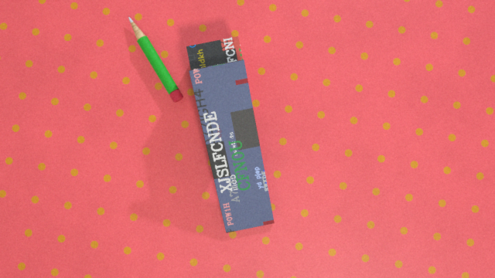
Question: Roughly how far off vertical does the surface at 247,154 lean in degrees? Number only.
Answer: 67

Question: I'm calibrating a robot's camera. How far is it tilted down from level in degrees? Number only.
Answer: 87

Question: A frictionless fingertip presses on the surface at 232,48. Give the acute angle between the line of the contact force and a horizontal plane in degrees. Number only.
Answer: 90

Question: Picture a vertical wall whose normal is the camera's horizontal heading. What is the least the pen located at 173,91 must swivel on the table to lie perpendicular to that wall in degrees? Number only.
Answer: 32

